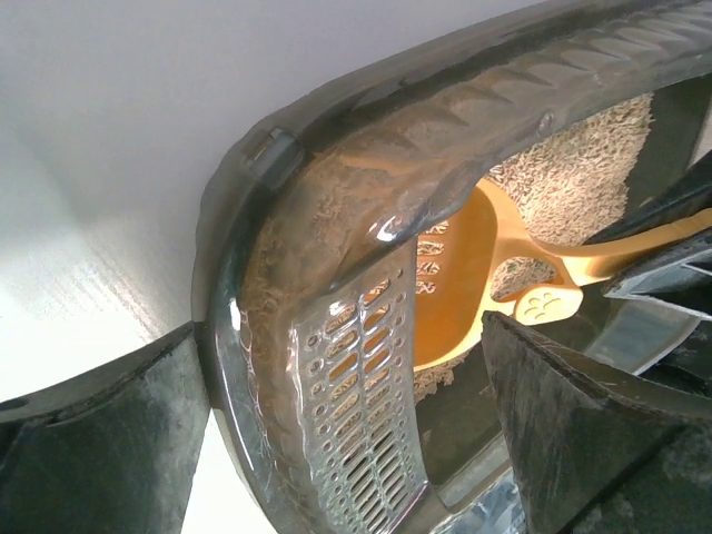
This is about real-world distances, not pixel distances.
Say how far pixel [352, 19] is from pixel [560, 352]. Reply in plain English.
That's roughly 0.148 m.
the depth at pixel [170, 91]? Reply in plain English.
Its depth is about 0.145 m.
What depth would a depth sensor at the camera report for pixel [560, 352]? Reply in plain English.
Somewhere near 0.103 m.
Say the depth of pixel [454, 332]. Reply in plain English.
Estimated at 0.186 m.
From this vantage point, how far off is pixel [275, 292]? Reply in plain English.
I'd say 0.116 m.
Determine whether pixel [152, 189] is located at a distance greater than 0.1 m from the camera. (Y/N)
Y.
